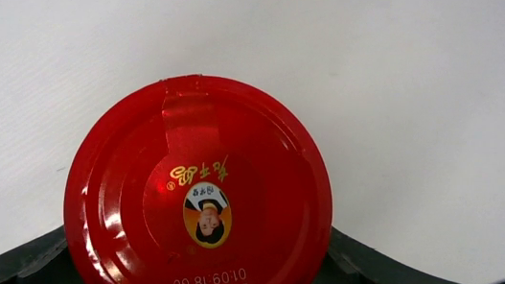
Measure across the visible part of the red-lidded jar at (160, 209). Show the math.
Real size ≈ 6.4 cm
Edge pixels: (64, 209), (331, 209)
Size in the image = 331 − 64 = 267 px
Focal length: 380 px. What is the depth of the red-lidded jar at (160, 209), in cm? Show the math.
Distance from the camera = focal length × real size / size in the image = 380 × 6.4 / 267 = 9.1 cm
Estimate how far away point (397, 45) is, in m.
0.230
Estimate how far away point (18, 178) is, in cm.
22.1
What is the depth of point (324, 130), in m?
0.224
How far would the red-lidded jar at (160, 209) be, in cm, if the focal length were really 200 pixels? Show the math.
Distance from the camera = focal length × real size / size in the image = 200 × 6.4 / 267 = 4.8 cm
